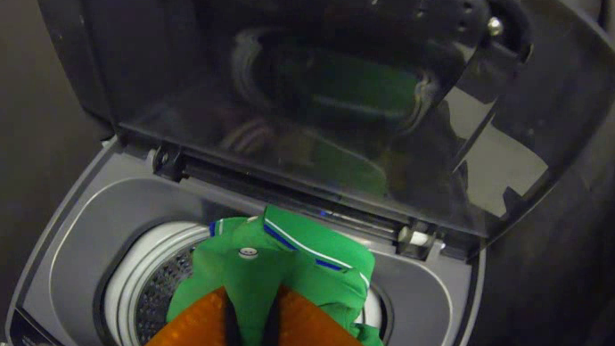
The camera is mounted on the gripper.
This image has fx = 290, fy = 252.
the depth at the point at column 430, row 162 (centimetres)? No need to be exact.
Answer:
22 centimetres
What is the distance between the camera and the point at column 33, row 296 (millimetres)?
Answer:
164 millimetres
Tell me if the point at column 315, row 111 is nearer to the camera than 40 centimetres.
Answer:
yes
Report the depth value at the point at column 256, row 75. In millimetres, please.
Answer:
197 millimetres
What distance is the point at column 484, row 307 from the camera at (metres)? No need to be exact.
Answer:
0.25 metres
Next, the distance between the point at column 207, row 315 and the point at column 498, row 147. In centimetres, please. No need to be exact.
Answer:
23 centimetres
